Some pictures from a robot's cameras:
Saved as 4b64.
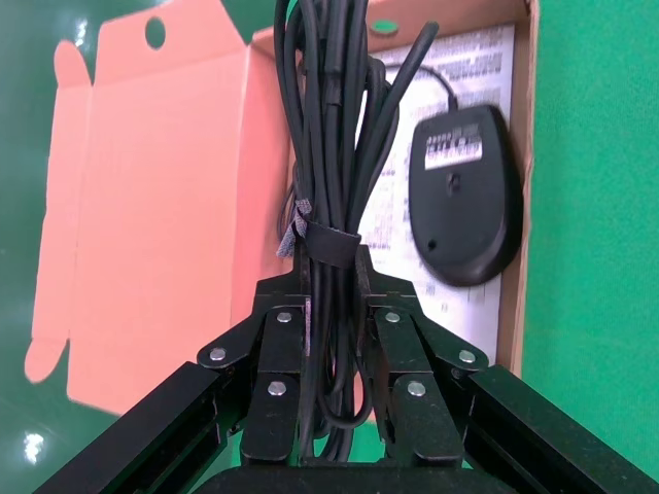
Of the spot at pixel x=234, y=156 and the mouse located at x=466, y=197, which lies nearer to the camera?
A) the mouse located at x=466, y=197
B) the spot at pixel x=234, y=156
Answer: A)
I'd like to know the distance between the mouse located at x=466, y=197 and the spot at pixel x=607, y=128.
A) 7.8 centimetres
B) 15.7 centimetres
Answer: A)
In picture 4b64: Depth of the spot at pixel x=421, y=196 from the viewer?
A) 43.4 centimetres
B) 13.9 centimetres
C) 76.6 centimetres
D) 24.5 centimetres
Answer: D)
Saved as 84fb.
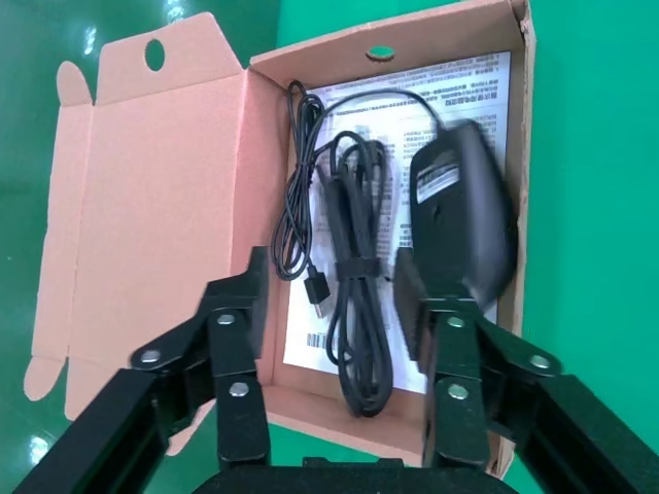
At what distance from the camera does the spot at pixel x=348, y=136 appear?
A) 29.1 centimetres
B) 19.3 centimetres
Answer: A)
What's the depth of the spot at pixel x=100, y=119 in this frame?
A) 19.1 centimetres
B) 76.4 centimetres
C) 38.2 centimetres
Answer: C)
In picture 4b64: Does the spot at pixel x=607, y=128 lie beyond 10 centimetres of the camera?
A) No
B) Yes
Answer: B)
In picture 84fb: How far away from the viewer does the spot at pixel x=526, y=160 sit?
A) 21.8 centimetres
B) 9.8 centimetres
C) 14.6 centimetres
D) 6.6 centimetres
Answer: A)
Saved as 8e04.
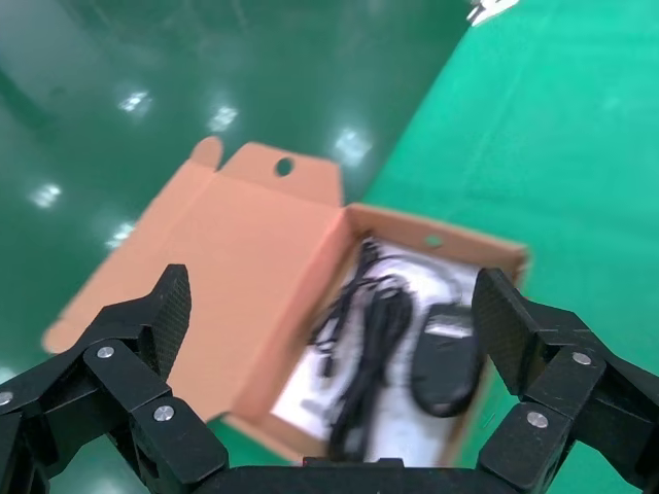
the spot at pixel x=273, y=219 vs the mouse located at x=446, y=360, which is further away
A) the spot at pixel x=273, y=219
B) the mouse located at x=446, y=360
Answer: A)
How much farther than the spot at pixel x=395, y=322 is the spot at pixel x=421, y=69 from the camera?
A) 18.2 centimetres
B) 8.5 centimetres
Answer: A)
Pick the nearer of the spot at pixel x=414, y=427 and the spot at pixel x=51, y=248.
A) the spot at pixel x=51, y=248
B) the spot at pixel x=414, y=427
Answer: B)
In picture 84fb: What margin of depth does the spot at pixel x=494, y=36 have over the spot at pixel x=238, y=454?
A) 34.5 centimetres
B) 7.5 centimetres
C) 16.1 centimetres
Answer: C)
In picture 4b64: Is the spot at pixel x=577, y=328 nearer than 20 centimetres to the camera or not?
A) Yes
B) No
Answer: B)
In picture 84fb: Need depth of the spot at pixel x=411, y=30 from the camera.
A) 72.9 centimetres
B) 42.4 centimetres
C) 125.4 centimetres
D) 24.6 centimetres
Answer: D)
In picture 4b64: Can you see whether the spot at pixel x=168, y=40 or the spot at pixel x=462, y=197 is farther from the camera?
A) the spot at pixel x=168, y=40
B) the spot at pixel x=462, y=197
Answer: A)
